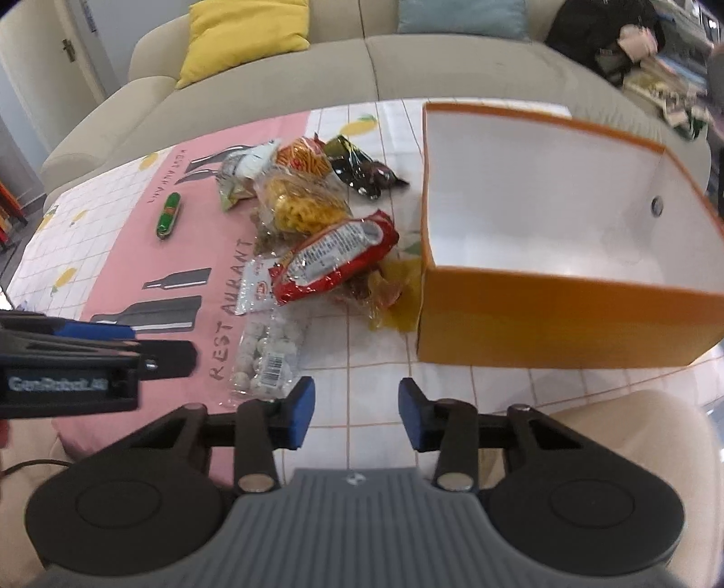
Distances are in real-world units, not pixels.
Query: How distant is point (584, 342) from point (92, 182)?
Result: approx. 96.3 cm
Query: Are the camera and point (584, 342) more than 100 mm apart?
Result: yes
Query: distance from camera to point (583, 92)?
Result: approx. 55.3 cm
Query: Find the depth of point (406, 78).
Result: approx. 61.9 cm
